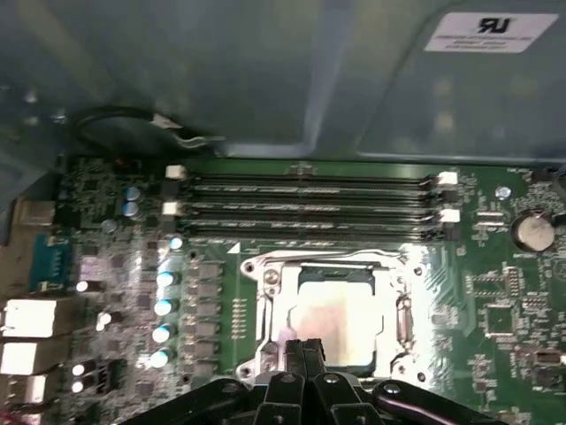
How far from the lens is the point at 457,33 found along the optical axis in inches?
3.97

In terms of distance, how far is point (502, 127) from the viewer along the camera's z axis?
163 mm

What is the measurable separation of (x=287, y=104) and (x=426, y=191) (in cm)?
10.1

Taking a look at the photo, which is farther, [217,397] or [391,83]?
[391,83]

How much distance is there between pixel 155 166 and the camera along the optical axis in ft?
0.69

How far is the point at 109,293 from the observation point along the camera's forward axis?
0.646 ft

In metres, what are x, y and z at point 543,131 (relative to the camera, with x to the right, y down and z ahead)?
(0.125, -0.041, 0.165)

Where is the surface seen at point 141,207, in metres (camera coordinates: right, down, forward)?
(-0.082, -0.006, 0.205)

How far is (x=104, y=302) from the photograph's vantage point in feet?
0.64

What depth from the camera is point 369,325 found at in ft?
0.61

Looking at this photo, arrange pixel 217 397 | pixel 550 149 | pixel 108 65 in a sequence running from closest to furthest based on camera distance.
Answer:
pixel 217 397 < pixel 108 65 < pixel 550 149

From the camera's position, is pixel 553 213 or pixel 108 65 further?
pixel 553 213

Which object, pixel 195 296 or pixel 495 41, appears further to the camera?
pixel 195 296

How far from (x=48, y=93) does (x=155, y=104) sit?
4.1 cm

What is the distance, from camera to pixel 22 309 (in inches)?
6.53

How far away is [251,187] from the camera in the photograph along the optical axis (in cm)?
20.6

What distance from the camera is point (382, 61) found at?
116mm

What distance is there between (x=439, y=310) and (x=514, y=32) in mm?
144

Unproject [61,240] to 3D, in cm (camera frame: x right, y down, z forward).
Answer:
(-12.6, 1.3, 19.8)

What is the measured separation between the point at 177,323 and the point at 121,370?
0.128 ft

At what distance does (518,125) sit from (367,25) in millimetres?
105

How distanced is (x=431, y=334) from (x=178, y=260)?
148mm

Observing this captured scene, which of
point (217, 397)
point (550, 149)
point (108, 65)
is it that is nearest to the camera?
point (217, 397)
